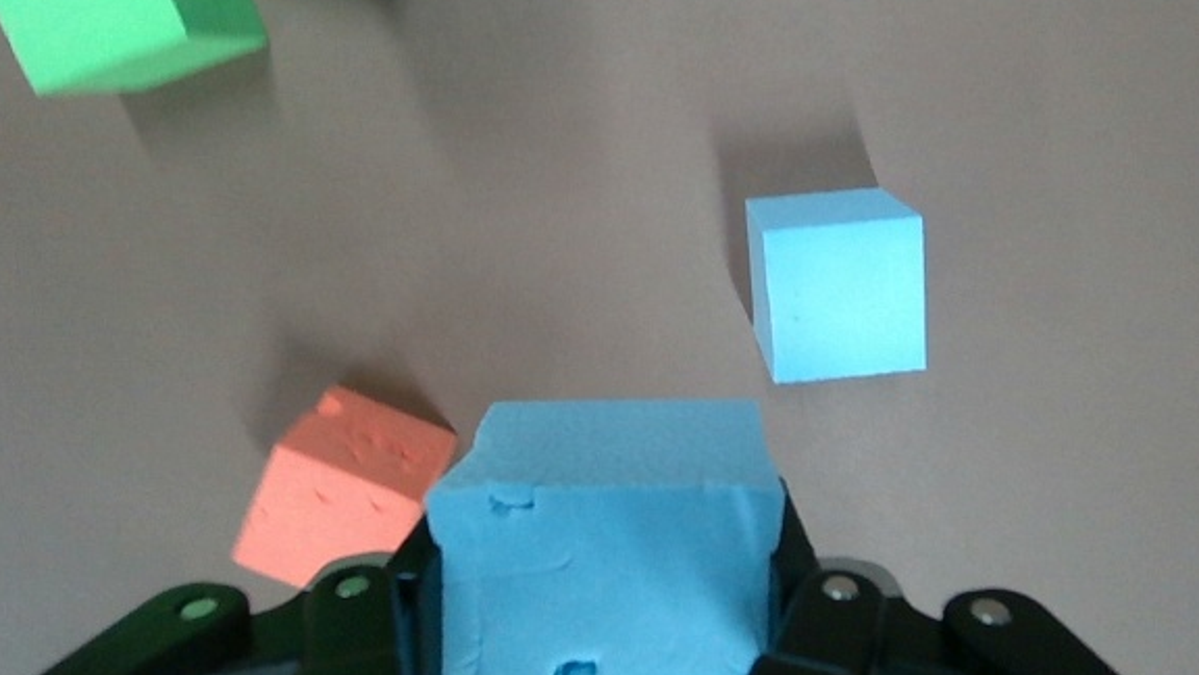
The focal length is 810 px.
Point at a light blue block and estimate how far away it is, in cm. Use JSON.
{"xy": [608, 532], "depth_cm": 12.3}
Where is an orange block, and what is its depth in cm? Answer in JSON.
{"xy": [344, 484], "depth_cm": 32.1}
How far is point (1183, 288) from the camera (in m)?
0.371
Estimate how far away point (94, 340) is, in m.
0.368
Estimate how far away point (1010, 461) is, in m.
0.391
